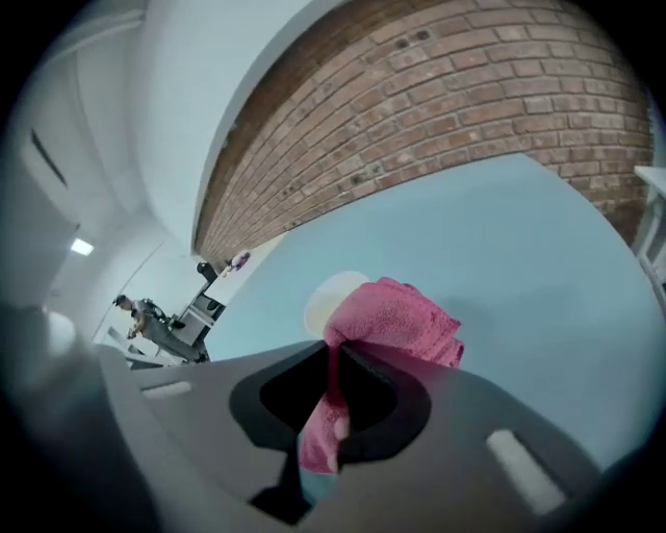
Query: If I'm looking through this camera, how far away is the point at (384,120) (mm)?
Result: 395 millimetres
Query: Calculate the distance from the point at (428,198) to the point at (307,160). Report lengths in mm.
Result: 523 millimetres
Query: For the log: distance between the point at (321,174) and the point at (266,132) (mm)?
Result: 332 millimetres
